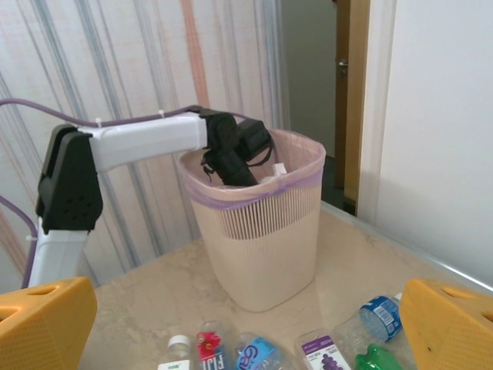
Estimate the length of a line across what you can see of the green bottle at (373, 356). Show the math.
Physical span ≈ 5.5 cm
Endpoints: (356, 356), (394, 356)
Span in pixels = 394 - 356 = 38 px
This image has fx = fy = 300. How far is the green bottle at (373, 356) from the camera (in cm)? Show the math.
Distance from the camera = focal length · physical span / span in pixels = 300 · 5.5 / 38 = 43.4 cm
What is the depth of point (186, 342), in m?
0.539
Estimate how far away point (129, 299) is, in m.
0.693
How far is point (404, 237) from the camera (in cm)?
82.5
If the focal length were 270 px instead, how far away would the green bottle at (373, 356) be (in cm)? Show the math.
Distance from the camera = focal length · physical span / span in pixels = 270 · 5.5 / 38 = 39.1 cm
